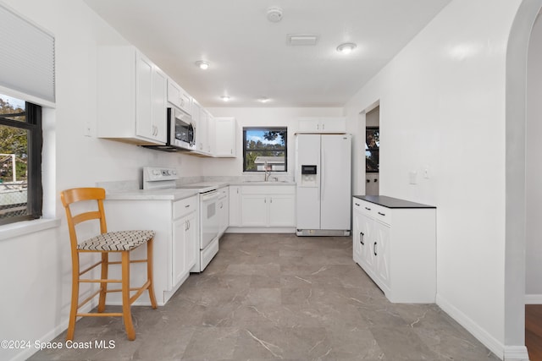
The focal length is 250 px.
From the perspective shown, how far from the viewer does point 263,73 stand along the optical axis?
3361 mm

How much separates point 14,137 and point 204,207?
1.69 metres

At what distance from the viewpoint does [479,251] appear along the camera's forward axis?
1699 mm

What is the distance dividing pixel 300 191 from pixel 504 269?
10.1 ft

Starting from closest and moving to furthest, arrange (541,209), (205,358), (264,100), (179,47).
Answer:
(205,358)
(541,209)
(179,47)
(264,100)

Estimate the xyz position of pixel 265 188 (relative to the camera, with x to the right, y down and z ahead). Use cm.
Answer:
(-10, 14, 458)

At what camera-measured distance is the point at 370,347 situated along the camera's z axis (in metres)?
1.60

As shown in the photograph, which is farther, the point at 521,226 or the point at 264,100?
the point at 264,100

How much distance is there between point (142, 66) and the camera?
7.30 ft

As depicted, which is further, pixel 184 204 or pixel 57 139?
pixel 184 204

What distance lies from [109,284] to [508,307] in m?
2.92

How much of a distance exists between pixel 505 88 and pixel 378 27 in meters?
1.27

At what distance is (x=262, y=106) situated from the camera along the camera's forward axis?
5.07 metres

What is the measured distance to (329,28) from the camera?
234 centimetres

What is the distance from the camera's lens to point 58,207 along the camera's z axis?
176 cm

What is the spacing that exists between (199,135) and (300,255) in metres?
2.32

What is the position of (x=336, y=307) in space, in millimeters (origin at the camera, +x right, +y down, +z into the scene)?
(556, 1076, 2078)

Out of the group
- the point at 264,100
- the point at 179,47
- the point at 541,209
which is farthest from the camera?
the point at 264,100

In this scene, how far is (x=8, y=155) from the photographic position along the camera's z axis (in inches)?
60.6

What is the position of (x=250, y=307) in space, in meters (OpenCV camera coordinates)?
(-0.18, 1.08, 2.08)

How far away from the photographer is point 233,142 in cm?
479

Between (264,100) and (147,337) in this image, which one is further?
(264,100)

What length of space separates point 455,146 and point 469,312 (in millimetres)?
1233
